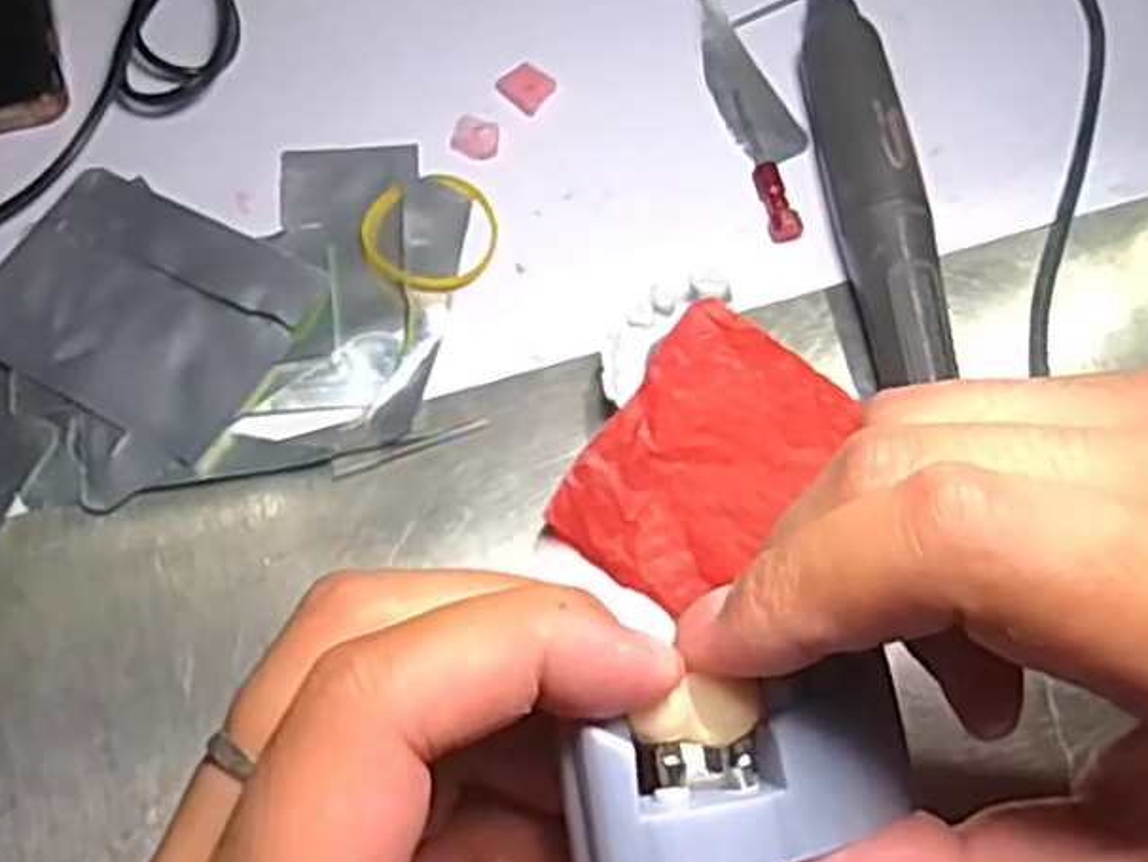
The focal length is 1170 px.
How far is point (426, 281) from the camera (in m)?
0.349
